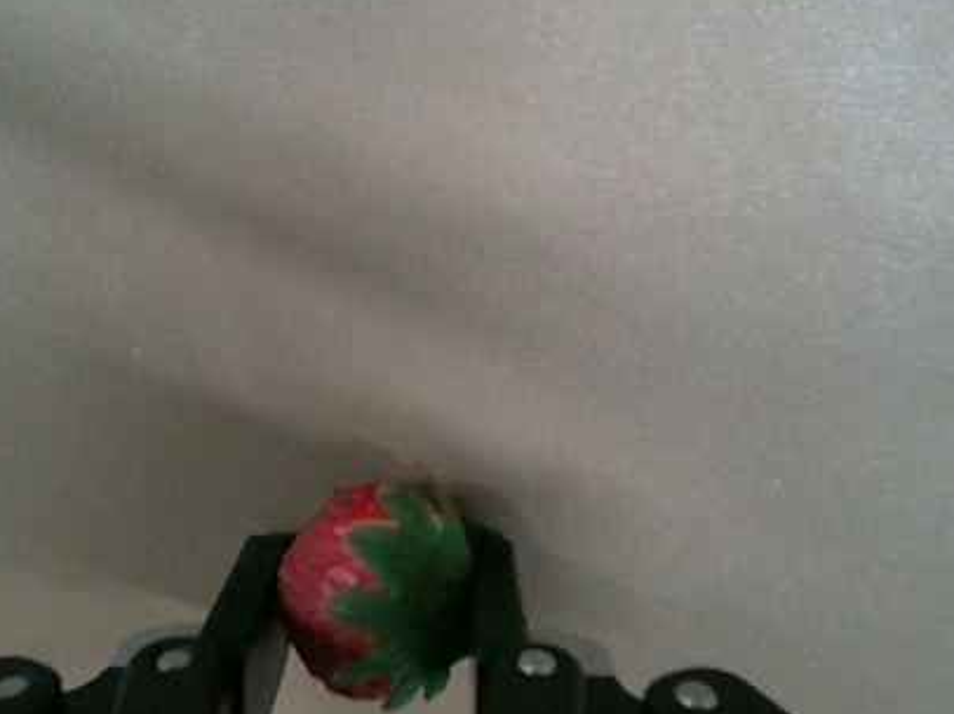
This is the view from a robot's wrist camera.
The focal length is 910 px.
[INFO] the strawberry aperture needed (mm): 28
